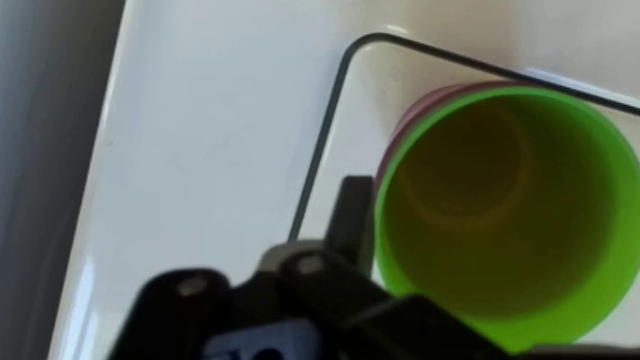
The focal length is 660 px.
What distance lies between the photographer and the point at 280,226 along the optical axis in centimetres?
29.2

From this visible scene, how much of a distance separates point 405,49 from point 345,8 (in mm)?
29

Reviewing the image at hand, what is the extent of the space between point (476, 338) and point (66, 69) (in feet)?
1.16

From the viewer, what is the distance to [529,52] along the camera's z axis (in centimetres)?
26.2

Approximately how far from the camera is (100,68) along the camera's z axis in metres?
0.44

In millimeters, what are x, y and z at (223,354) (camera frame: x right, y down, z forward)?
(-15, 27, 110)

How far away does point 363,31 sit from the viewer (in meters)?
0.26

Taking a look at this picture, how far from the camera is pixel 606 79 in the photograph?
0.26m

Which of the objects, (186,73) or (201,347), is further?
(186,73)

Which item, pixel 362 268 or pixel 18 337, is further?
pixel 18 337

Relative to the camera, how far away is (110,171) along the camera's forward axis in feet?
0.93

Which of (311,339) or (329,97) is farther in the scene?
(329,97)

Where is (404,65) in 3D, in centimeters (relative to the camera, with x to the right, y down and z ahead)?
(3.5, -4.7, 26.7)

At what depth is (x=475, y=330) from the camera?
9.1 centimetres

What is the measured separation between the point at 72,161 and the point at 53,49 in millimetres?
103

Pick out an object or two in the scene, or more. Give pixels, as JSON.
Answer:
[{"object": "green cup", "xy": [512, 217]}, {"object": "purple cup", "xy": [420, 113]}]

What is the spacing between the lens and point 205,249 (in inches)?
11.61

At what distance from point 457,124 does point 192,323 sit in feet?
0.64
